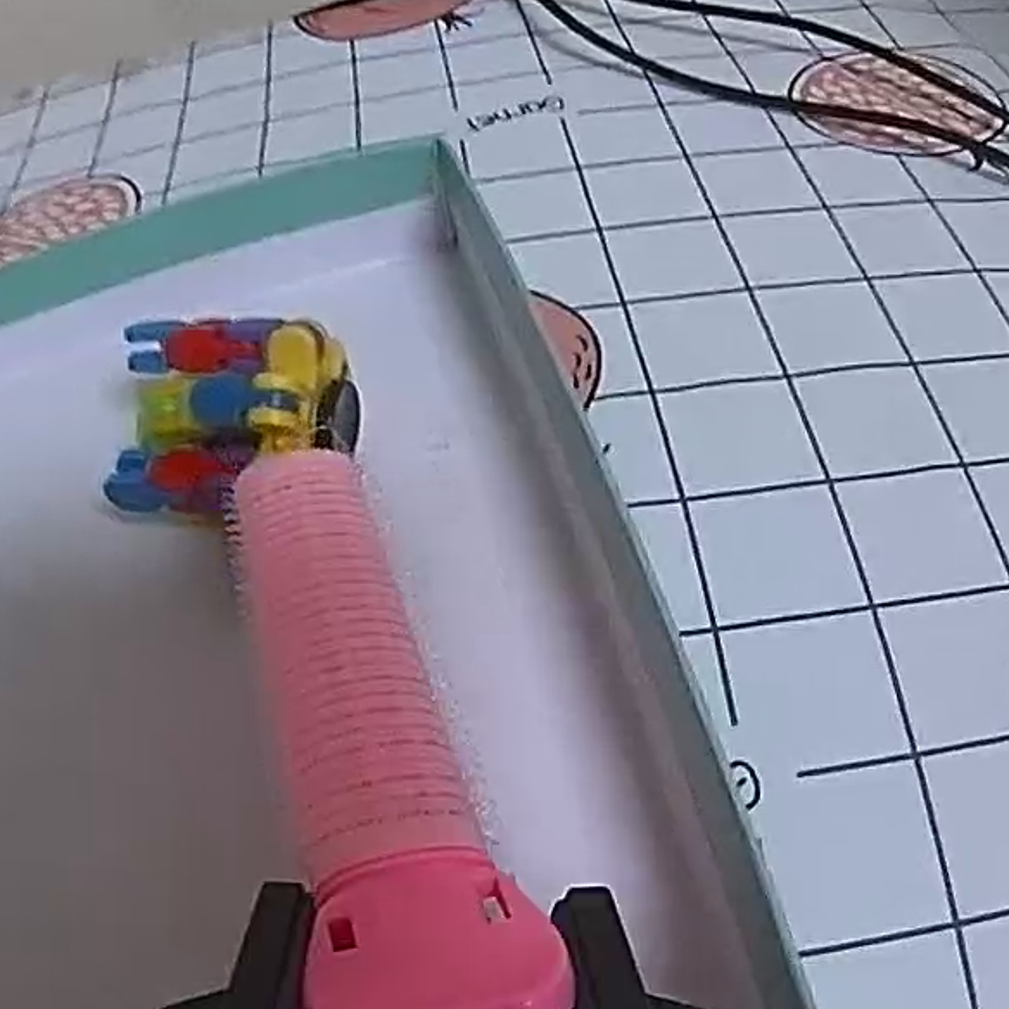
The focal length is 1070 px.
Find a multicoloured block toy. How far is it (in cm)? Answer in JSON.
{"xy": [228, 412], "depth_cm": 17.8}
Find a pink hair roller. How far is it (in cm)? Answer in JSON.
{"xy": [351, 678], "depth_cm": 13.8}
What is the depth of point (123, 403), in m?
0.234
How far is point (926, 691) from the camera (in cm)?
16.7
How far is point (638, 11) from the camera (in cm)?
30.6
